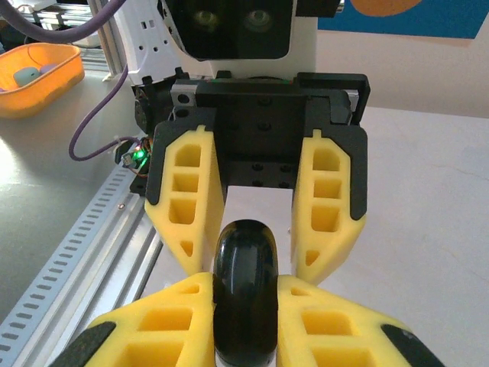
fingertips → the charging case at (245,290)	1.4 centimeters
